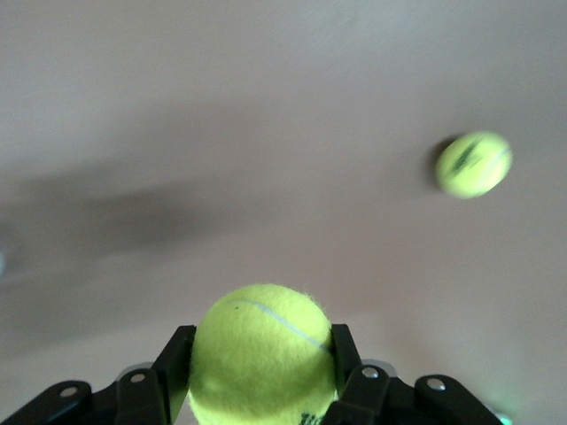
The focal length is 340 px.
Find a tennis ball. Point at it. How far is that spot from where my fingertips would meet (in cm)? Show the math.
Where the fingertips would meet: at (263, 338), depth ≈ 16.4 cm
Tennis ball: at (262, 365), depth ≈ 12.7 cm
Forward = object depth − fingertip depth = 12.7 − 16.4 = -3.7 cm
Right of the fingertips ≈ 0.2 cm
Down from the fingertips ≈ -0.4 cm
Straight-line distance = √(forward² + right² + down²) = √((-3.7)² + 0.2² + (-0.4)²) = 3.7 cm
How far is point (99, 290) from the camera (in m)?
0.47
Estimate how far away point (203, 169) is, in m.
0.41
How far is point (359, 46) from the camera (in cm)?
36.6
